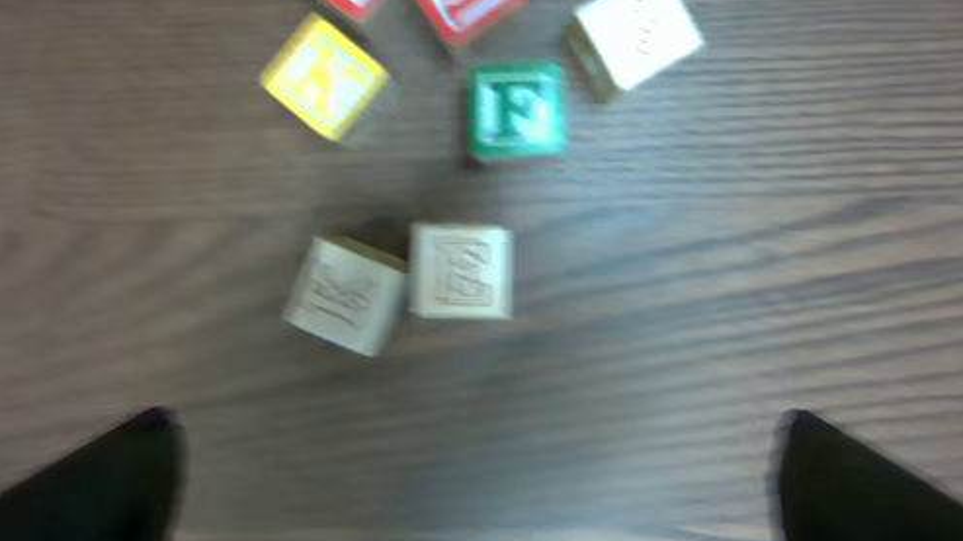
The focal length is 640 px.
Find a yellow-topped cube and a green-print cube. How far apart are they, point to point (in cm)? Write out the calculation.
Yellow-topped cube: at (325, 77), depth ≈ 20.6 cm
Green-print cube: at (516, 90), depth ≈ 20.2 cm
Gap across the image ≈ 6.2 cm
Depth gap = 20.6 − 20.2 = 0.4 cm
Straight-line distance = √(gap across the image² + depth gap²) = √(6.2² + 0.4²) = 6.2 cm
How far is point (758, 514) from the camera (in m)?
0.233
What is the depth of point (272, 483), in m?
0.241
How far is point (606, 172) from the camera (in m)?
0.232
